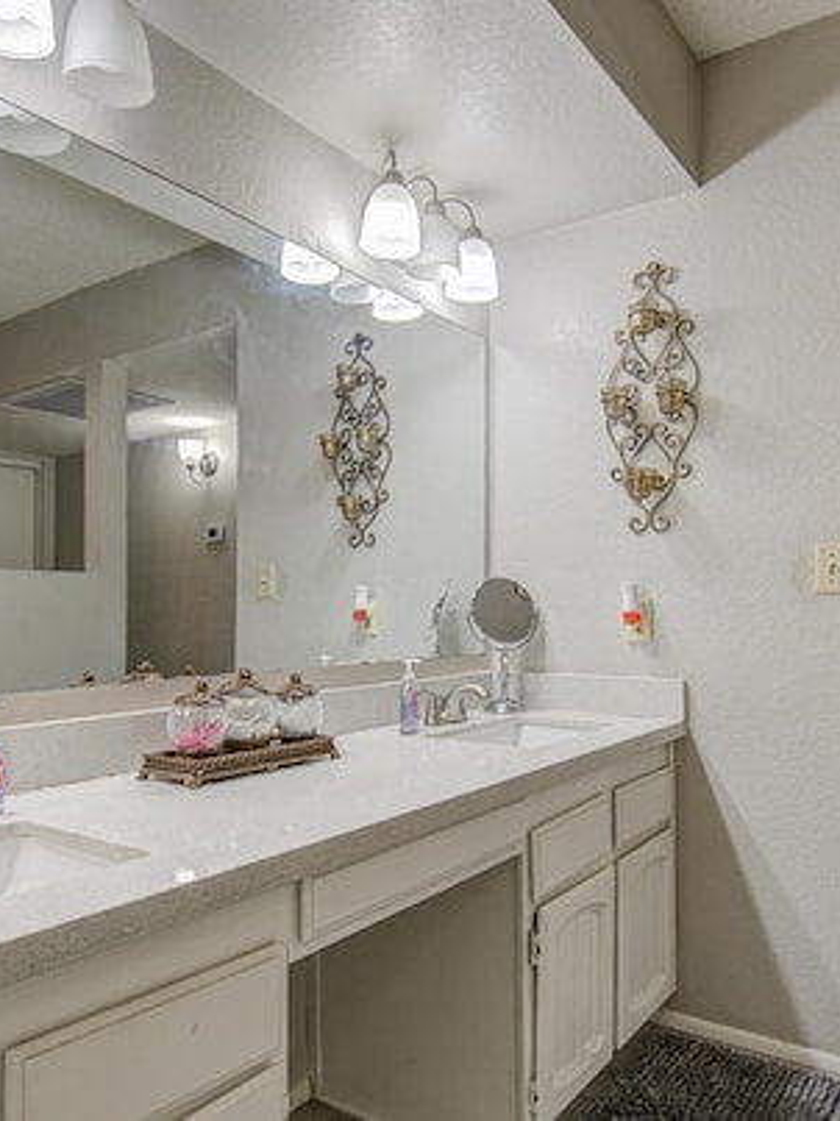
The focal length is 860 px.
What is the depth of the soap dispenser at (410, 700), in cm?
202.7
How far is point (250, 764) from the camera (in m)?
1.463
